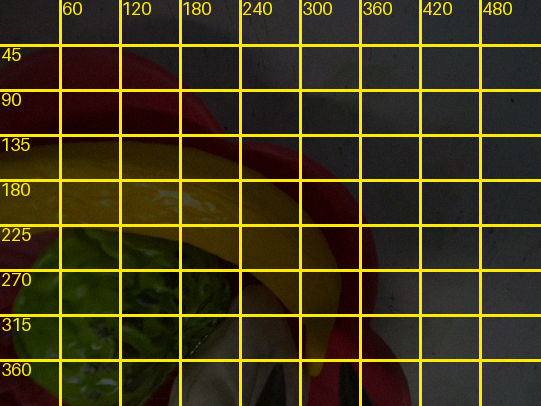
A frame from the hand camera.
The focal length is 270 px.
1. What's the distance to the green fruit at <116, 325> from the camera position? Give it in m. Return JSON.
{"value_m": 0.089}
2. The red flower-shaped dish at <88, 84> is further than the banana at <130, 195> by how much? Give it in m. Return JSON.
{"value_m": 0.021}
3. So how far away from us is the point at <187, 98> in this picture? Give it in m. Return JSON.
{"value_m": 0.102}
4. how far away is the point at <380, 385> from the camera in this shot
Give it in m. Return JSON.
{"value_m": 0.102}
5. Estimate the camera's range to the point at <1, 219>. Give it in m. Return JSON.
{"value_m": 0.095}
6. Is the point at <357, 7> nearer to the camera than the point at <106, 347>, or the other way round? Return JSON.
{"value": "point at <106, 347>"}
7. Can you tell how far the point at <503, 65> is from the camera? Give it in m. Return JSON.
{"value_m": 0.141}
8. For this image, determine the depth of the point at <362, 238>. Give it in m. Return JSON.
{"value_m": 0.099}
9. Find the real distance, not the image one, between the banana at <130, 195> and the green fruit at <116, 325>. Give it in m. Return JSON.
{"value_m": 0.039}
